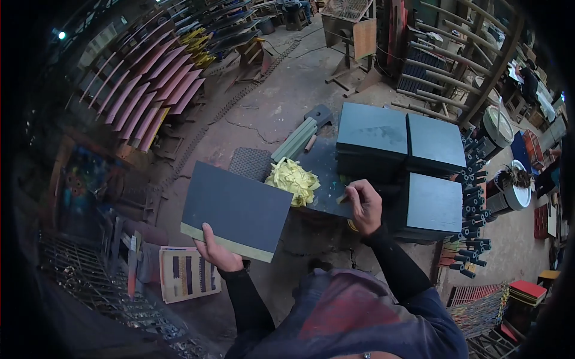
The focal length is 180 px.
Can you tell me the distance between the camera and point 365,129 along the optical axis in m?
0.486

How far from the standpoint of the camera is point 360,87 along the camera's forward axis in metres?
1.874

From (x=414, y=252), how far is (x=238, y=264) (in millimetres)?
1492

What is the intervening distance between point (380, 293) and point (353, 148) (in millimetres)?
392

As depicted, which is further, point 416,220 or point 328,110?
point 328,110

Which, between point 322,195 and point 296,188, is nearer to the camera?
point 296,188

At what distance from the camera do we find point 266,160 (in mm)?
1211

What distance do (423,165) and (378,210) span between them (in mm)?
262

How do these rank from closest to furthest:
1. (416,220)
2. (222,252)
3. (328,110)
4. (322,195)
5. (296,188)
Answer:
(222,252) → (416,220) → (296,188) → (322,195) → (328,110)

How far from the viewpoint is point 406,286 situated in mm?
322

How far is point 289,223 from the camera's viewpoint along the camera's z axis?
1385 millimetres

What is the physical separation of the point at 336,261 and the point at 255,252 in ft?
3.823

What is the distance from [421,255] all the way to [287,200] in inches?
57.62

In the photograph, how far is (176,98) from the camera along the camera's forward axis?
6.134 feet

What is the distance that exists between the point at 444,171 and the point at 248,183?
1.895 ft

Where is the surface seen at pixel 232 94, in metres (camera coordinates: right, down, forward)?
(-0.888, -1.237, 2.397)

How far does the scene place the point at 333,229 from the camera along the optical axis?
4.485 feet

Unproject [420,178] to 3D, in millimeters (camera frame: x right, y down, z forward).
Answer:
(371, 0, 441)

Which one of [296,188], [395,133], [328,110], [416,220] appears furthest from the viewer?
[328,110]

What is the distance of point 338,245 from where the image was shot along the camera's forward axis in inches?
54.30

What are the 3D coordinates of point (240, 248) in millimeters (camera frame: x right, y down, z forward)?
(-107, 141, 342)

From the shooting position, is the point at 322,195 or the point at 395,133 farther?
the point at 322,195

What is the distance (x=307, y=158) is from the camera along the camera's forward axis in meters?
0.771
